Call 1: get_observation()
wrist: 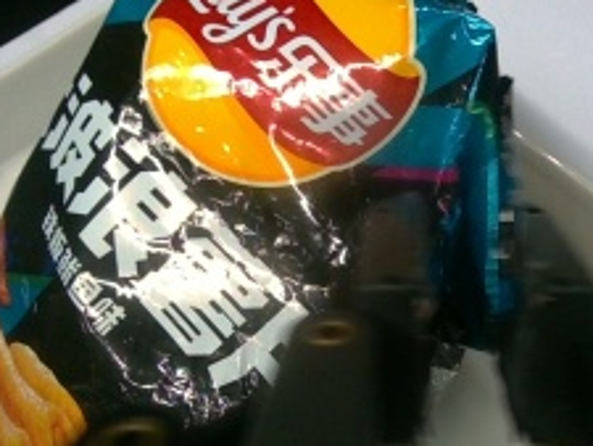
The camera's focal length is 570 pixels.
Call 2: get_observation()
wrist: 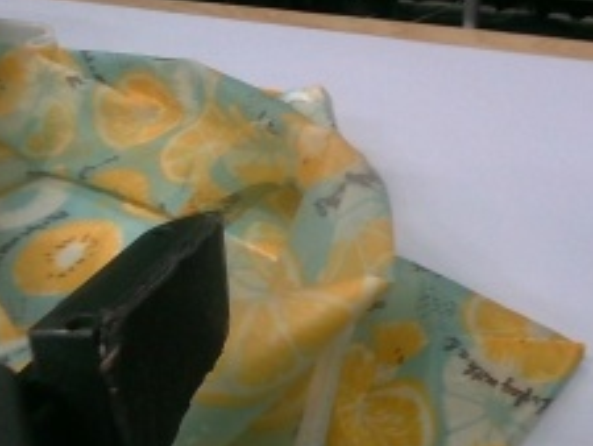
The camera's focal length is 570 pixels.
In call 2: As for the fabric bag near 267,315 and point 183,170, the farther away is point 183,170.
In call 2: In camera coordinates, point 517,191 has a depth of 27.7 centimetres.
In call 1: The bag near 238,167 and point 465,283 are 4.7 centimetres apart.
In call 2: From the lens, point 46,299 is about 25.0 centimetres away.
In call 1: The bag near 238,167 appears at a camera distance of 10.9 centimetres.
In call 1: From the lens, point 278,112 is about 10.9 centimetres away.
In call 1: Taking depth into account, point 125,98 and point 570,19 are 20.8 centimetres apart.
